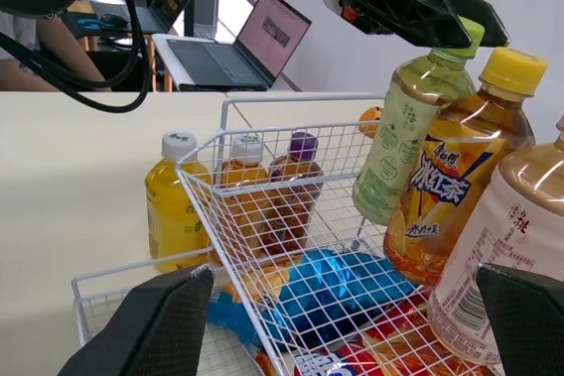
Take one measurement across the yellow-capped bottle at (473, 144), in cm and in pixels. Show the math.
Real size ≈ 15.0 cm
Endpoints: (391, 262), (535, 57)
Apparent size = √((535 - 391)² + (262 - 57)²) = 251 px
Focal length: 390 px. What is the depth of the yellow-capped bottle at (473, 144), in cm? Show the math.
Distance = focal length · real size / apparent size = 390 · 15.0 / 251 = 23.3 cm
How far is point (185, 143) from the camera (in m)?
0.331
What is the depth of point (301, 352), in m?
0.288
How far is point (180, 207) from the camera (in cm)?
34.9
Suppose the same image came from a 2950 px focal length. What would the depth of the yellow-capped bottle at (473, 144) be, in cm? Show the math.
Distance = focal length · real size / apparent size = 2950 · 15.0 / 251 = 176.3 cm
